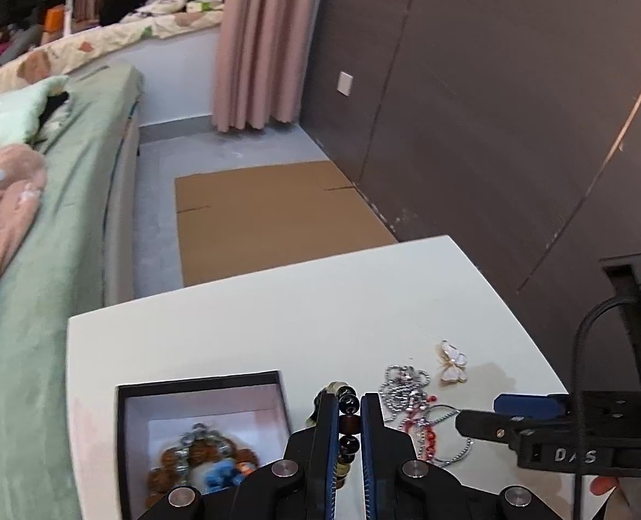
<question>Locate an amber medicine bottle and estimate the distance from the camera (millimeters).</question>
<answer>I can't find the amber medicine bottle in this picture.</answer>
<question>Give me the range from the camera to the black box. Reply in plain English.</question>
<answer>About 184 mm.</answer>
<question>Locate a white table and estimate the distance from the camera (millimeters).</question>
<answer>x=247, y=319, 285 mm</answer>
